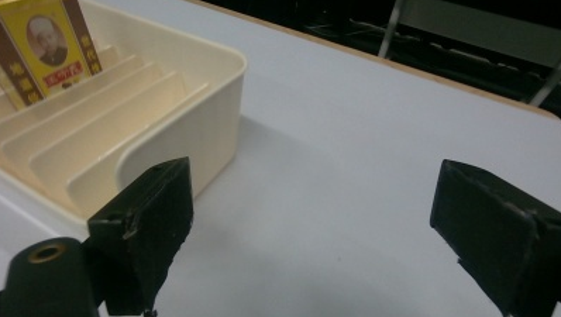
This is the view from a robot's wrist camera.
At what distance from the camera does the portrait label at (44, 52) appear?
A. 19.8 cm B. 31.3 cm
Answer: A. 19.8 cm
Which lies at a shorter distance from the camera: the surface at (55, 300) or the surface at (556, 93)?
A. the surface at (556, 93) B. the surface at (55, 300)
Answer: B. the surface at (55, 300)
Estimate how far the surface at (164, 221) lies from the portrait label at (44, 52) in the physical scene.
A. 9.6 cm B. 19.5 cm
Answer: B. 19.5 cm
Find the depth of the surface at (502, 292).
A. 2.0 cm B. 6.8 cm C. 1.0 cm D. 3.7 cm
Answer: B. 6.8 cm
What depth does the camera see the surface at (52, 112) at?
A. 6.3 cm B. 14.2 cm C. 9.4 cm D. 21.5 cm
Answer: D. 21.5 cm
